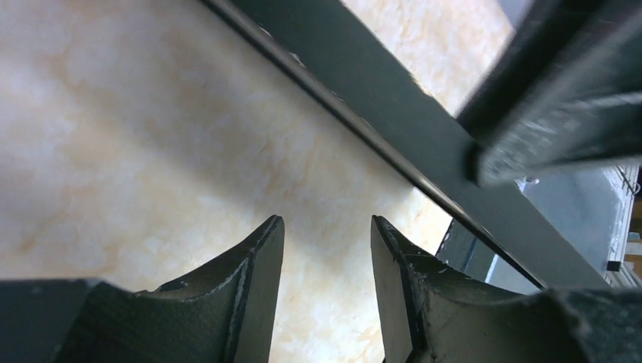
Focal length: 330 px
Input: Of the two, the spot at pixel x=3, y=208 and the spot at pixel x=229, y=265, which is closest to the camera?
Output: the spot at pixel x=229, y=265
Input: Is the distance from the camera to the spot at pixel x=506, y=150 smaller than the distance from the camera to the spot at pixel x=437, y=26?
Output: yes
Input: How much more distant than the spot at pixel x=553, y=69 is the spot at pixel x=48, y=114?
Output: 7.0 inches
